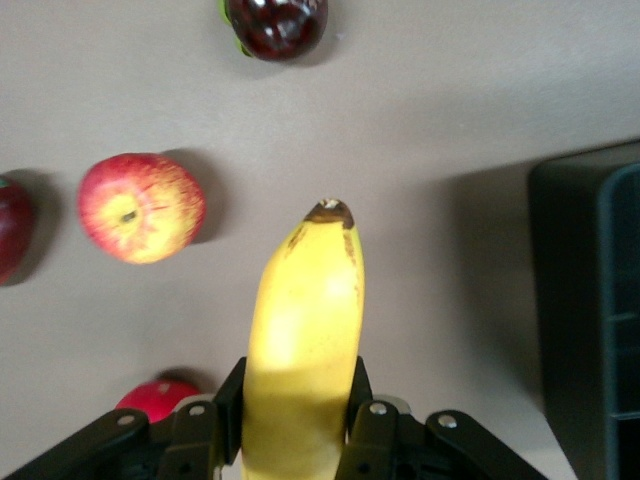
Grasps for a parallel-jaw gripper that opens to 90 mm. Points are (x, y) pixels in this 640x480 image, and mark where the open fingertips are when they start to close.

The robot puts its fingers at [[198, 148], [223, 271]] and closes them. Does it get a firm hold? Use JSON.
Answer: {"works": false, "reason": "slips"}

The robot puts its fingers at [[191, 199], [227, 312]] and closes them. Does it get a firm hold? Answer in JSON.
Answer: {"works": false, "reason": "finger_hits_object"}

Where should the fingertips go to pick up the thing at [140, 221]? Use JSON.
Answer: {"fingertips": [[120, 141], [178, 263]]}

